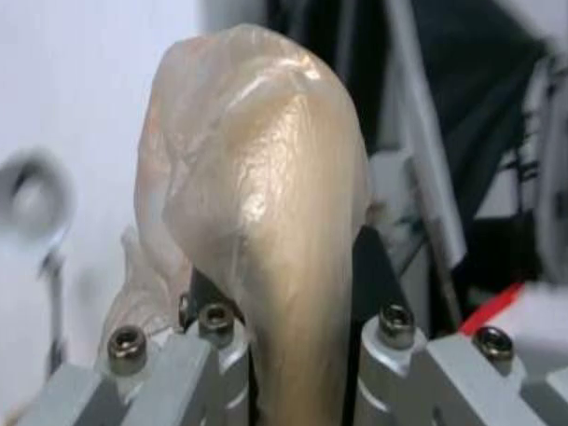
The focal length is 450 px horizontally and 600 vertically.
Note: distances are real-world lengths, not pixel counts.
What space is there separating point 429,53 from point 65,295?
3.267 feet

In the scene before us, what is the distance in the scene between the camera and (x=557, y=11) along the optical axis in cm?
229.1

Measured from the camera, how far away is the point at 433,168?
1.15m

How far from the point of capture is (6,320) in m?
1.07

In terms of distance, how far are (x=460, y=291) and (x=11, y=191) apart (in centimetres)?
242.0

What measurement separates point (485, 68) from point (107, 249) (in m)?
1.00

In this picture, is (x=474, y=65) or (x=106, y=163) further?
(x=474, y=65)

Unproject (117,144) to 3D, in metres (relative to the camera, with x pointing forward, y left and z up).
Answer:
(0.910, 0.346, 0.106)

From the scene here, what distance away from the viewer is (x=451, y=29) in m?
1.20

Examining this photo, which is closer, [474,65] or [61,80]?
[61,80]

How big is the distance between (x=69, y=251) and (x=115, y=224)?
5.75 inches

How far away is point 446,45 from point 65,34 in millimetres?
924

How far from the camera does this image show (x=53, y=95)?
960 millimetres

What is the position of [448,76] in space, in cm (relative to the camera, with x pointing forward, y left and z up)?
(119.5, -41.7, 26.2)

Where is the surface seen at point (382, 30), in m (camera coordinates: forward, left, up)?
(1.177, -0.250, 0.351)

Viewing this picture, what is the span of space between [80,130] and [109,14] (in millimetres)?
197

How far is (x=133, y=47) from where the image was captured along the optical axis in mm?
877

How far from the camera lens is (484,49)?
122.1 centimetres

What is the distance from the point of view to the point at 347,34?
43.00 inches

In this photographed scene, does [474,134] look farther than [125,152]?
Yes

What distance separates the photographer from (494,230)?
249.0 centimetres
